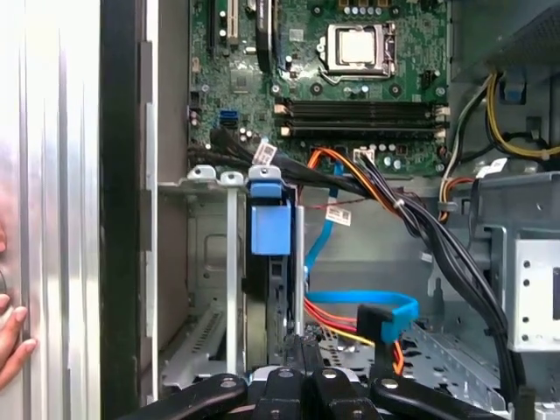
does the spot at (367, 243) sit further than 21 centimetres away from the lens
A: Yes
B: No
A
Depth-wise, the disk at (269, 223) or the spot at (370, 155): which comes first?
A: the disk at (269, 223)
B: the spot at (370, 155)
A
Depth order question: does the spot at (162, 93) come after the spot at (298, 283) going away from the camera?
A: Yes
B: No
A
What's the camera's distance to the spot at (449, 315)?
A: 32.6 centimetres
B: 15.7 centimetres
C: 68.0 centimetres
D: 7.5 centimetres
A
